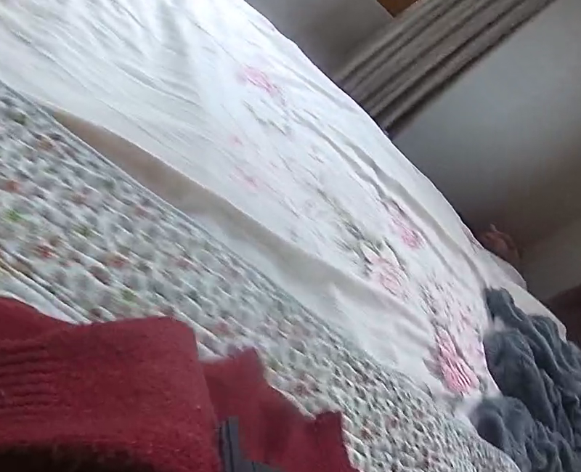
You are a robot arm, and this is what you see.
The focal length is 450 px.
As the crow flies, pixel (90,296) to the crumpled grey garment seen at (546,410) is 93 centimeters.
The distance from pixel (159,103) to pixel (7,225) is 29 centimeters.
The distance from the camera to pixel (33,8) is 43 centimeters.
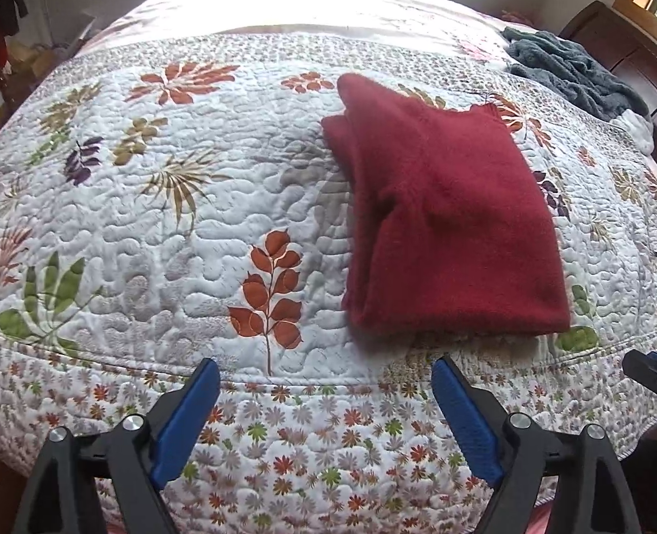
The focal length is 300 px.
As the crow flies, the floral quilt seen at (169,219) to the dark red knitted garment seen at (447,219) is 24 centimeters.
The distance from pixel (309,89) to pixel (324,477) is 44 centimeters.
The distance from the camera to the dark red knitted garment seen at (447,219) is 23 centimeters.
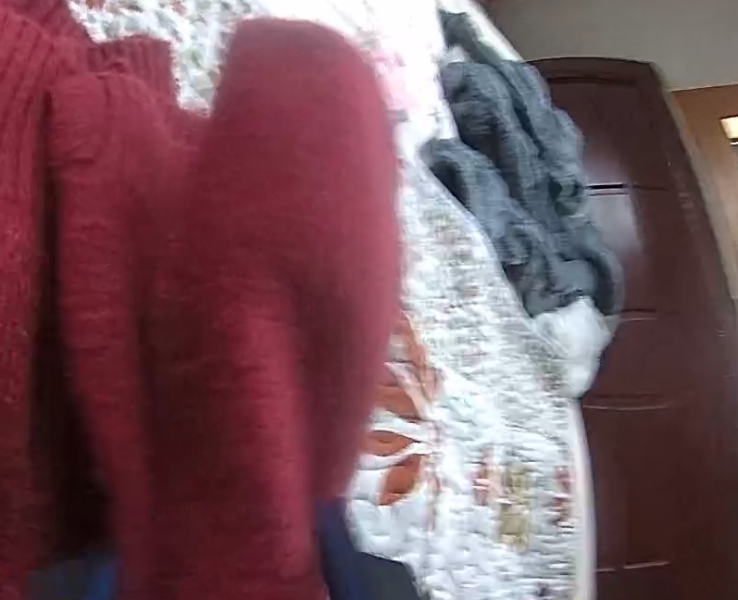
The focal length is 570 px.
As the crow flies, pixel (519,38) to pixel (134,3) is 178 centimeters.
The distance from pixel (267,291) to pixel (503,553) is 60 centimeters.
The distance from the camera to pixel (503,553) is 60 centimeters.
